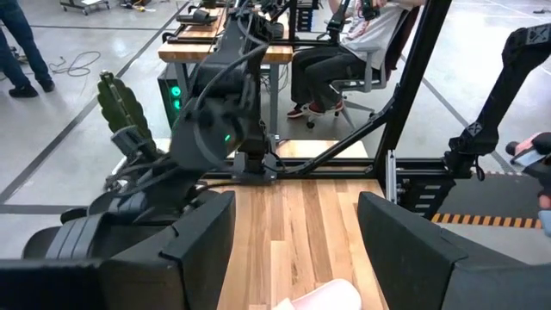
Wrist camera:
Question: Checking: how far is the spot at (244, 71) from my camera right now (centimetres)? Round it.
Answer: 39 centimetres

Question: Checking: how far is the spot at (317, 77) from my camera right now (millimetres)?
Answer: 2012 millimetres

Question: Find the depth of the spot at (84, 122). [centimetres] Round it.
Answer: 256 centimetres

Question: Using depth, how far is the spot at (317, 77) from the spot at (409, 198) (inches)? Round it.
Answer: 53 inches

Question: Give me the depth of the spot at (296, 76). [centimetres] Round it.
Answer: 213 centimetres

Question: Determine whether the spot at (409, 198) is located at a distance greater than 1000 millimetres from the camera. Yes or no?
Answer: no

